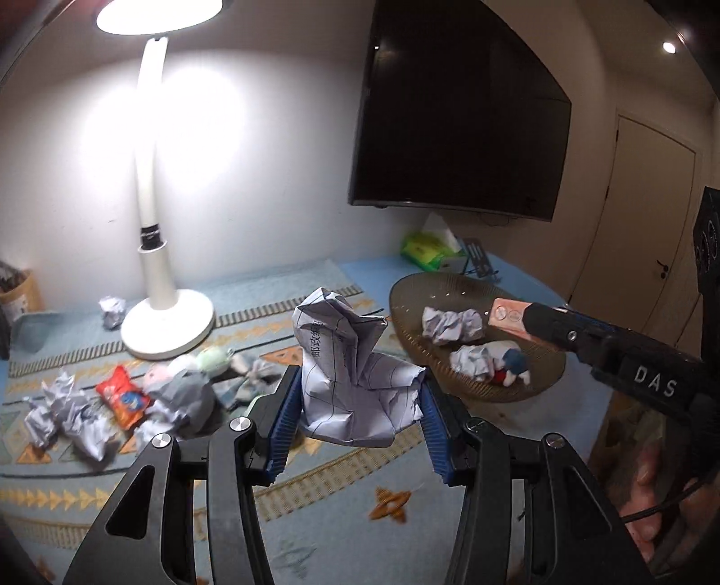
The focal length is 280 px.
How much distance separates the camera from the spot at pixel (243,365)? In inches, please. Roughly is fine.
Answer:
12 in
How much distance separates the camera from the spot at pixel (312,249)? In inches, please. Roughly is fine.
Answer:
21 in
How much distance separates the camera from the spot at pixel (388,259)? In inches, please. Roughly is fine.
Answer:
25 in
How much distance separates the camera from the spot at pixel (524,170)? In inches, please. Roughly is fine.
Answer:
24 in
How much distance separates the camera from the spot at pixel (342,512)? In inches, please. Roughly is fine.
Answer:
7 in
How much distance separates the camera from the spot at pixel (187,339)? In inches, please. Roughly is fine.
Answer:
12 in
